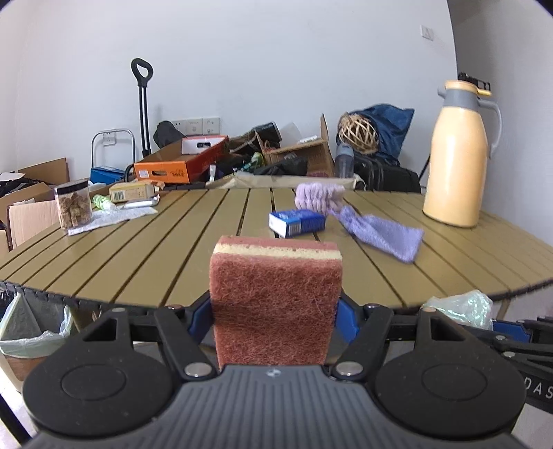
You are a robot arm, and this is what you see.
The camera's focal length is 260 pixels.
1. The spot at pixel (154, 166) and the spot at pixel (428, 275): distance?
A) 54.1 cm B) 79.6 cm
B
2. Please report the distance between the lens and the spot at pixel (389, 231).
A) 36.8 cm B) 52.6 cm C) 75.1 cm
A
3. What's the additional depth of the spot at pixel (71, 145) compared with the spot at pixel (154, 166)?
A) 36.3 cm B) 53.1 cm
A
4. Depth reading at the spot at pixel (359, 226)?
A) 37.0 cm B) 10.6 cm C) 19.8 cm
A
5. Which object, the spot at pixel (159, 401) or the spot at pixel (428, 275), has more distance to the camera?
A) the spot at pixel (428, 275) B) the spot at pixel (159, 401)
A
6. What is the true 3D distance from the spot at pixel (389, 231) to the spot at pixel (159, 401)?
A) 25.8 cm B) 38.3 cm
B
